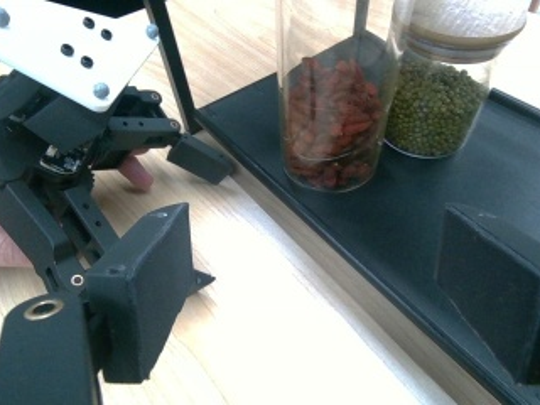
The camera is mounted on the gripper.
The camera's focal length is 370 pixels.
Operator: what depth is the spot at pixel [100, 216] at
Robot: 17.7 centimetres.
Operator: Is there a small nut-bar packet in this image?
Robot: Nope.
